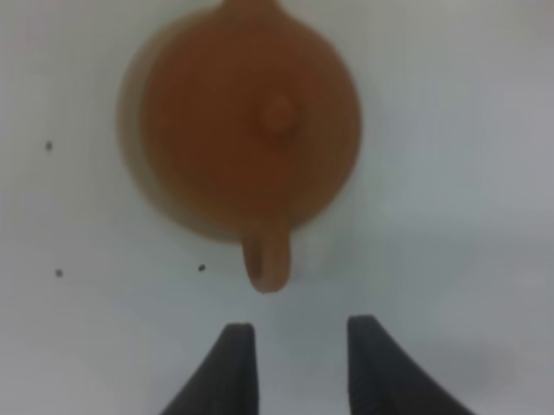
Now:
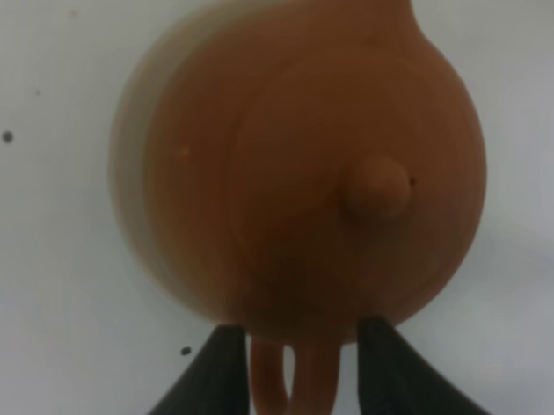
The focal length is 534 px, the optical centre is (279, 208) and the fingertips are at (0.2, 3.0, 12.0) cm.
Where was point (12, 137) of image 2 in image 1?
[51, 146]
